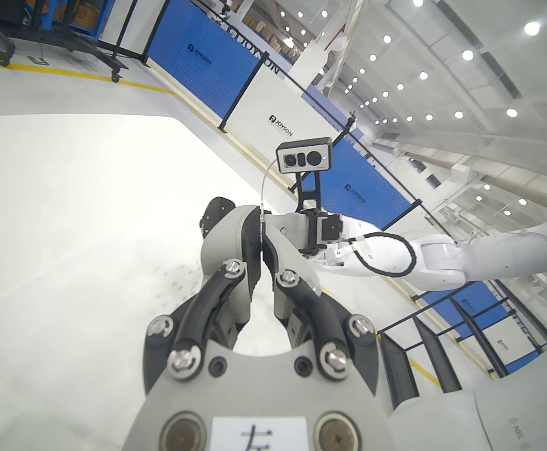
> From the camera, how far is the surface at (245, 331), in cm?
Around 30.2 centimetres.
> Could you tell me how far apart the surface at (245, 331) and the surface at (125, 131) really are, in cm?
Close to 45.2 centimetres.
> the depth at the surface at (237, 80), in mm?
Somewhere near 2757 millimetres.
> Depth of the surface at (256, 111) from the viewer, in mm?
It's roughly 2890 millimetres from the lens.
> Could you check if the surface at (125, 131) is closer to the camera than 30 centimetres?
no
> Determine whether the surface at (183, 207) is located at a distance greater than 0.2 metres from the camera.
yes
